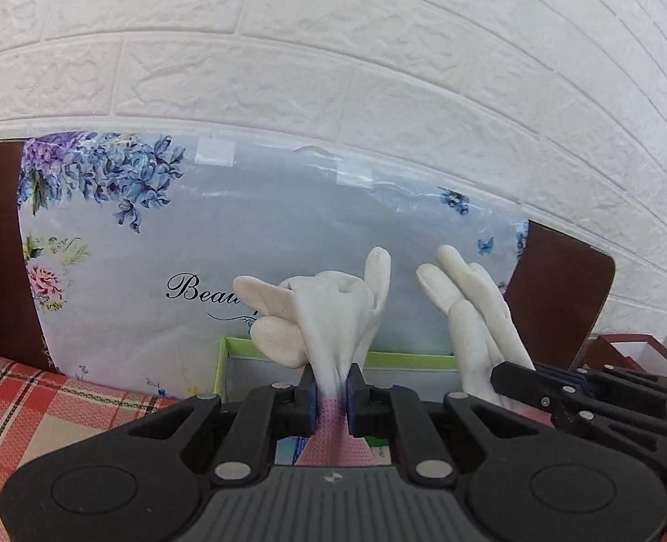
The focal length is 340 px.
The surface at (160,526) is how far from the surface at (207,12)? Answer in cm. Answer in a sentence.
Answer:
The direct distance between the surface at (207,12) and the surface at (160,526) works out to 30.2 centimetres.
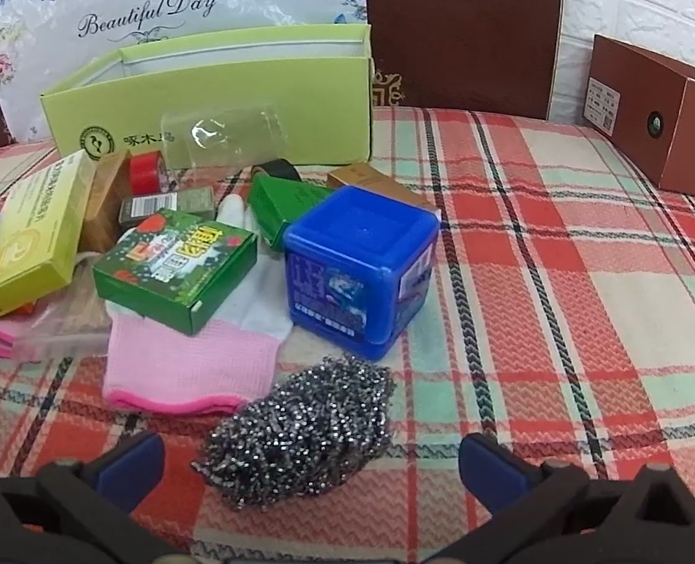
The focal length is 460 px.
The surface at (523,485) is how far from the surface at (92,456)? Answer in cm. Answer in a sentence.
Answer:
The direct distance between the surface at (92,456) and the surface at (523,485) works out to 16.8 centimetres.
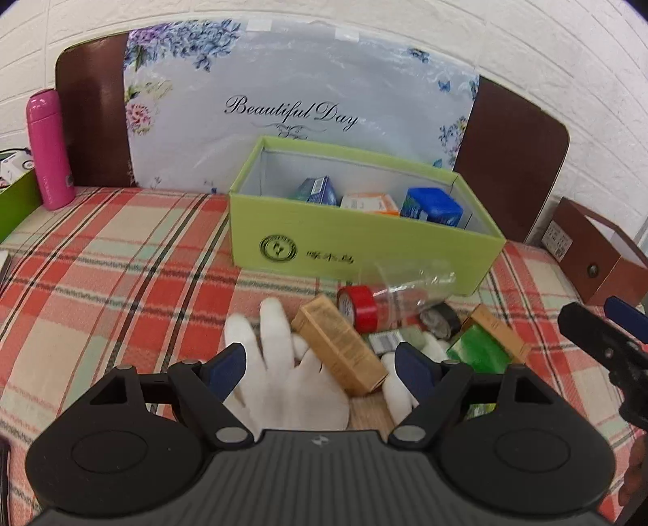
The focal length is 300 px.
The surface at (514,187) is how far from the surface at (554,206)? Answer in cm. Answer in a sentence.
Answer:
The direct distance between the surface at (554,206) and the surface at (514,187) works out to 14.3 centimetres.
